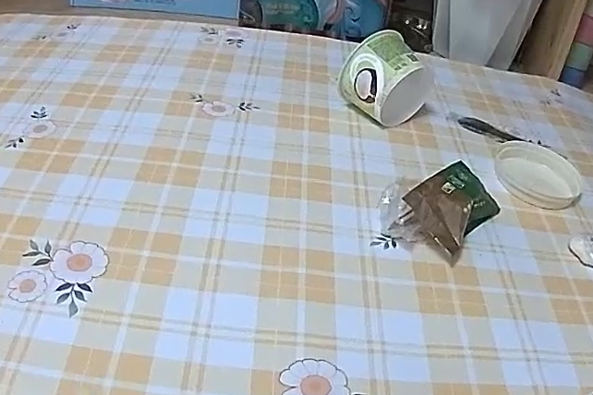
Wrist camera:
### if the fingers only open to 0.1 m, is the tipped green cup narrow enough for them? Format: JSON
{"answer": true}

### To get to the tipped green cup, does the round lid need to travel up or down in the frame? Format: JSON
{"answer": "up"}

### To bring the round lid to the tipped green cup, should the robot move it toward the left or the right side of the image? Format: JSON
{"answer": "left"}

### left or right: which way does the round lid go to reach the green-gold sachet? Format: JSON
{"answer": "left"}

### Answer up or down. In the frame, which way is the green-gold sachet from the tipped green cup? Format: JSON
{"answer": "down"}

